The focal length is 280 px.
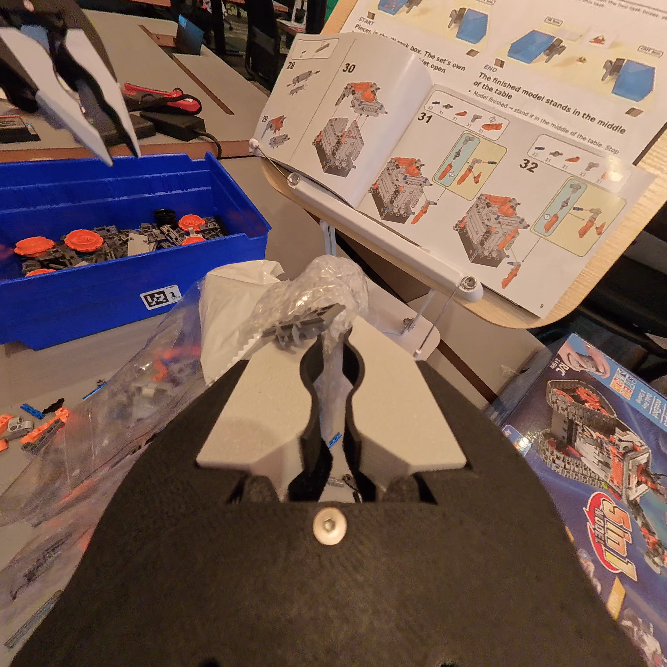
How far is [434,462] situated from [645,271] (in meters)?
1.282

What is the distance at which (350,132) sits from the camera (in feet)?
0.811

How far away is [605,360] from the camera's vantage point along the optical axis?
1.228 ft

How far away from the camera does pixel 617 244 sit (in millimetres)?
210

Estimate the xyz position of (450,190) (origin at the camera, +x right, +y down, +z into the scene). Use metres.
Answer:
(0.100, -0.122, 0.239)

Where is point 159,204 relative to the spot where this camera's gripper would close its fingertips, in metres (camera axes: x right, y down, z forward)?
(-0.272, -0.186, 0.285)

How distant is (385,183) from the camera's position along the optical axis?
0.833 feet

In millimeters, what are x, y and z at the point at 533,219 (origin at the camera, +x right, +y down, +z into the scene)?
(159, -91, 223)

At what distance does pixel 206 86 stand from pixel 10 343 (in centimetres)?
88.1

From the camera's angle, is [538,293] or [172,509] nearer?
[172,509]

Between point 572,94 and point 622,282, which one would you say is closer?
point 572,94

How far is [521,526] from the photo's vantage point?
0.175 ft

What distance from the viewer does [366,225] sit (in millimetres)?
247

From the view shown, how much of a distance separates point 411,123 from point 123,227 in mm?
431

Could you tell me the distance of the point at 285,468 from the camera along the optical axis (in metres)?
0.069

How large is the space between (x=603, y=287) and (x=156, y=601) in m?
1.348

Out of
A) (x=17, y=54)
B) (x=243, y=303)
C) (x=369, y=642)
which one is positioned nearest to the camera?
(x=369, y=642)

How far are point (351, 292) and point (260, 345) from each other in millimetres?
49

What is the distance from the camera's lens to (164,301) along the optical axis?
0.348 meters

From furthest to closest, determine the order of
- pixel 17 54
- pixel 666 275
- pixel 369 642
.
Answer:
pixel 666 275 > pixel 17 54 > pixel 369 642

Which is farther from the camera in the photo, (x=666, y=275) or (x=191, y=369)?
(x=666, y=275)

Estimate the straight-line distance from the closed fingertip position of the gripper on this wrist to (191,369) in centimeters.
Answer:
13.1

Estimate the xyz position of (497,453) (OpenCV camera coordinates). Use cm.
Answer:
(3.9, 2.8, 6.6)

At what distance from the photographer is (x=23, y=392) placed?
280 mm

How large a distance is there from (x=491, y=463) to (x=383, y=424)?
0.026 meters

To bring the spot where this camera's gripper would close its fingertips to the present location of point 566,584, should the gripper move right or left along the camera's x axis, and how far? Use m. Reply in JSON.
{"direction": "right", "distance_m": 0.038}

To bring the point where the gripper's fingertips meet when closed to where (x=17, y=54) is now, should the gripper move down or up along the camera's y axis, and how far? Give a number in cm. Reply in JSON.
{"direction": "up", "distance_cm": 21.7}
